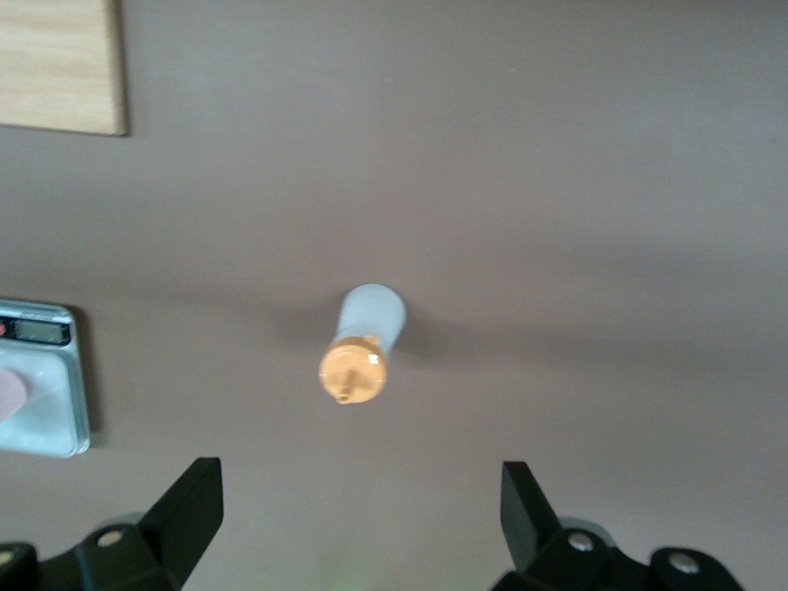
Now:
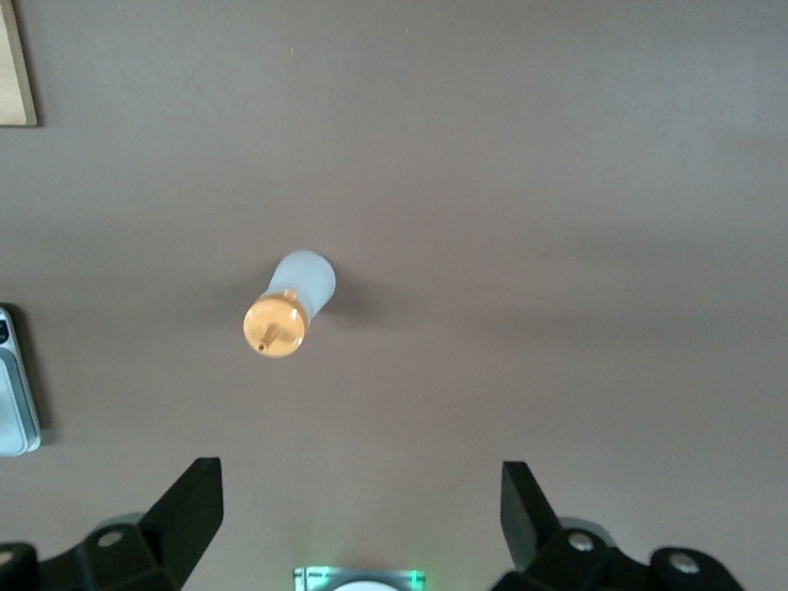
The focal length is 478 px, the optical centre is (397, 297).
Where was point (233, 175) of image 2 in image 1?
[312, 201]
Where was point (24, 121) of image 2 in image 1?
[112, 131]
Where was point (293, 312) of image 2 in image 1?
[373, 357]
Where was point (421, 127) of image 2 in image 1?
[513, 169]
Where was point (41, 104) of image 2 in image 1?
[131, 114]
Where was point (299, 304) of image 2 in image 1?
[380, 351]
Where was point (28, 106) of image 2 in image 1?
[119, 116]
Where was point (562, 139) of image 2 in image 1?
[660, 195]
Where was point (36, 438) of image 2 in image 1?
[85, 441]
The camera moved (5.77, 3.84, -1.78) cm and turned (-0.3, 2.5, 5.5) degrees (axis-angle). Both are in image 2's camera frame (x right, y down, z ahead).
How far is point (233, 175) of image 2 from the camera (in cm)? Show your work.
Match in image 1: (312, 201)
Lens distortion: small
Corrected for the turn = (312, 201) rotated by (0.3, -2.5, -5.5) degrees = (281, 207)
Parallax in x = 281 - 233 = 48 px
Pixels from centre = 281 - 397 = -116 px
Depth = (focal length * move right - pixels from centre * move ahead) / parallax = (478 * 5.77 - (-116) * (-1.78)) / 48 = (2758.06 - 206.48) / 48 = 2551.58 / 48 = 53.2 cm
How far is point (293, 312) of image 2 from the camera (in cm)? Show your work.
Match in image 1: (373, 357)
Lens distortion: small
Corrected for the turn = (373, 357) rotated by (0.3, -2.5, -5.5) degrees = (358, 358)
Parallax in x = 358 - 293 = 65 px
Pixels from centre = 358 - 397 = -39 px
Depth = (focal length * move right - pixels from centre * move ahead) / parallax = (478 * 5.77 - (-39) * (-1.78)) / 65 = (2758.06 - 69.42) / 65 = 2688.64 / 65 = 41.4 cm
